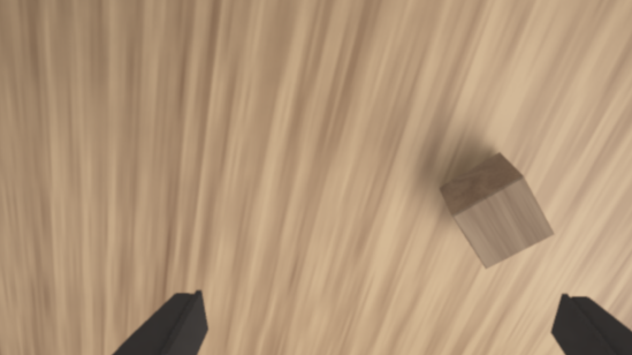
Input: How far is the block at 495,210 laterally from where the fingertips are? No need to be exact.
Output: right by 2 in
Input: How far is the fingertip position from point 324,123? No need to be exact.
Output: 4 in
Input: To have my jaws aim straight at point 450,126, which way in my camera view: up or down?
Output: up
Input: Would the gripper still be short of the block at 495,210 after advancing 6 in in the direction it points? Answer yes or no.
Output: no
